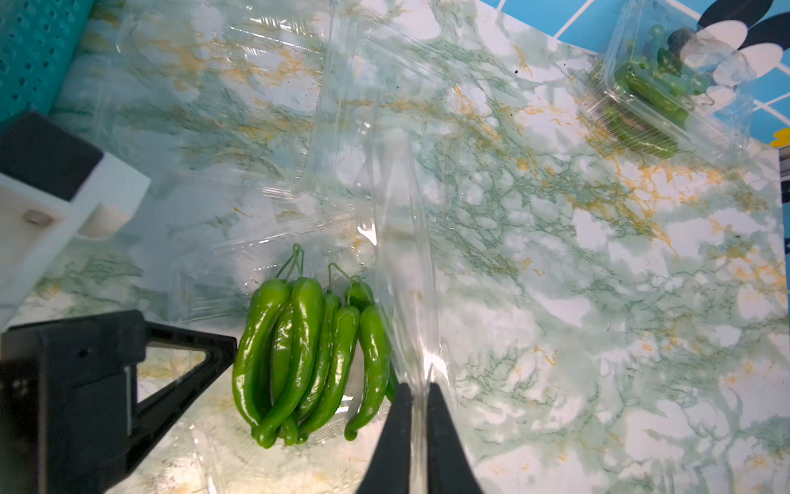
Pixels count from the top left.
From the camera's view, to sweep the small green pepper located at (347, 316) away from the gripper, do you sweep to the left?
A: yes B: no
A
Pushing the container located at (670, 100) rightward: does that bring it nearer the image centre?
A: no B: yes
A
